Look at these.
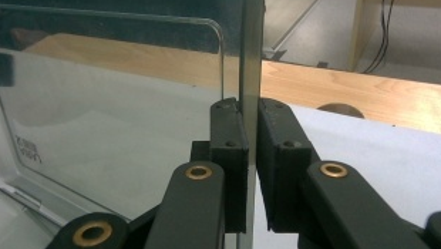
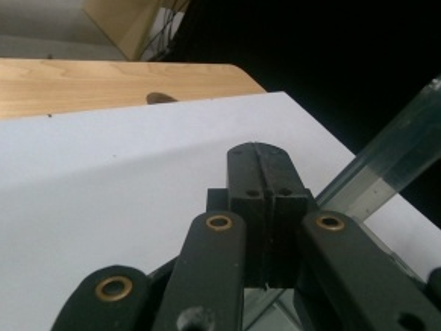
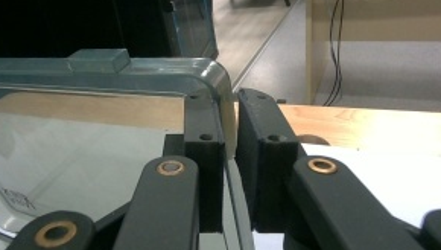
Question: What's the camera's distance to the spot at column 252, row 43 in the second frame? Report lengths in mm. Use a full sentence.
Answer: The spot at column 252, row 43 in the second frame lies at roughly 1139 mm from the camera.

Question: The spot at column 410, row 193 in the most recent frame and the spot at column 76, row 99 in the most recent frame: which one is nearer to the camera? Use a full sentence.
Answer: Looking at the spot at column 410, row 193 in the most recent frame and the spot at column 76, row 99 in the most recent frame, the camera sits closer to the spot at column 76, row 99 in the most recent frame.

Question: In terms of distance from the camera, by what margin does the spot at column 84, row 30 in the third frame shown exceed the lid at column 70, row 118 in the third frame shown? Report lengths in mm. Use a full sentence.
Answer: Measured from the camera, the spot at column 84, row 30 in the third frame shown sits behind the lid at column 70, row 118 in the third frame shown by 1105 mm.

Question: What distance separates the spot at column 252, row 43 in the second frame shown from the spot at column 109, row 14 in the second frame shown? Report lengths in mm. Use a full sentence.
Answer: The spot at column 252, row 43 in the second frame shown and the spot at column 109, row 14 in the second frame shown sit about 1019 mm from each other.

